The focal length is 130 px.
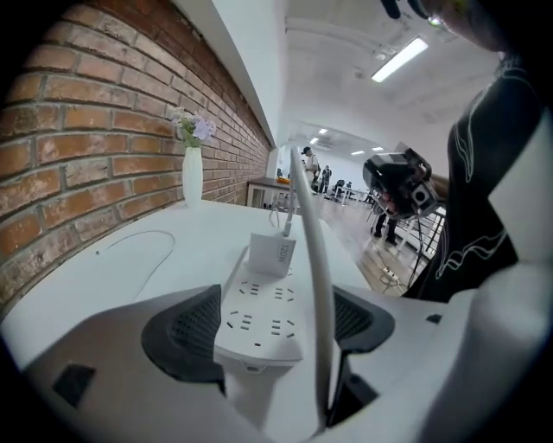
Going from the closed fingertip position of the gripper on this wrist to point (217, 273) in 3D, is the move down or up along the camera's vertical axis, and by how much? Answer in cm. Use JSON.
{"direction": "down", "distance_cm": 3.2}

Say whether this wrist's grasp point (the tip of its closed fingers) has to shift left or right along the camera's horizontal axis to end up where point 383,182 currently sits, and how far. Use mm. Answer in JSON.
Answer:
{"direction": "right", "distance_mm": 159}

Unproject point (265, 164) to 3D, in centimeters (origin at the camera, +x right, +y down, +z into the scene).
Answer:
(-23.6, -116.1, 256.8)

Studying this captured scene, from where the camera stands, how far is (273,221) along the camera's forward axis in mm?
440

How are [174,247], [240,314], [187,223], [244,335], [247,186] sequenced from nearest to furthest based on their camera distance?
[244,335] → [240,314] → [174,247] → [187,223] → [247,186]

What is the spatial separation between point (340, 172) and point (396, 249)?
344.8 centimetres

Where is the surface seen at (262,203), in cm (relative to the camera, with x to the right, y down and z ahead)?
(-32.7, -37.9, 284.1)

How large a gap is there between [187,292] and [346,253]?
0.344 meters

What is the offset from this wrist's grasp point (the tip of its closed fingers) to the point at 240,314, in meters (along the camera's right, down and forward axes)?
(-0.050, 0.056, 0.020)

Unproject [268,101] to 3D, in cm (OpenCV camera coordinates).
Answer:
(-8.5, -115.7, 100.4)

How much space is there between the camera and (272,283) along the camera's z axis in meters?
0.185

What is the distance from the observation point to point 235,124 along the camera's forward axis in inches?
31.86

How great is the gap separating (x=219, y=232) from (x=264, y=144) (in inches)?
85.00

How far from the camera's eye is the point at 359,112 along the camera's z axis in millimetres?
2174

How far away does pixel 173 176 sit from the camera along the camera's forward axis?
0.404m

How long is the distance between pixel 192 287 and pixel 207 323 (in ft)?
0.322

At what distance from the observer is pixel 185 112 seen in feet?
0.954

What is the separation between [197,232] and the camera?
0.292m

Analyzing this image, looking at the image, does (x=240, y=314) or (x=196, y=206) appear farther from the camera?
(x=196, y=206)

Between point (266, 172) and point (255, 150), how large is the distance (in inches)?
55.73

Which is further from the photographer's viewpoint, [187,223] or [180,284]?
[187,223]

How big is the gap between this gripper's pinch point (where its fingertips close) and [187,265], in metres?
0.181

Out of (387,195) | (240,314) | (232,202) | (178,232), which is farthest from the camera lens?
(232,202)

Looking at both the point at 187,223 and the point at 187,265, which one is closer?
the point at 187,265

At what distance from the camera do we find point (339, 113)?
227.2 centimetres

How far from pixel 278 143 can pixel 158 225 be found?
300.7cm

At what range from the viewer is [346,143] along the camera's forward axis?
3.882 meters
